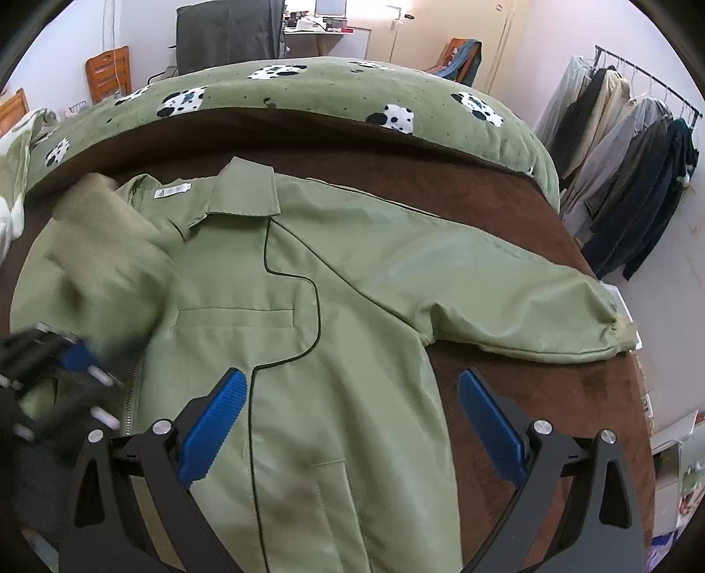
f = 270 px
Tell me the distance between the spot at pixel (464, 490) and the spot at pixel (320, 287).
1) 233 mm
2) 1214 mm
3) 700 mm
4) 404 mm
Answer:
1
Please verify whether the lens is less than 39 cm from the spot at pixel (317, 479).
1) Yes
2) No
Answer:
1
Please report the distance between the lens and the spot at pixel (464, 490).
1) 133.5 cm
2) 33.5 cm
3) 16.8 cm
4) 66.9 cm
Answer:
3
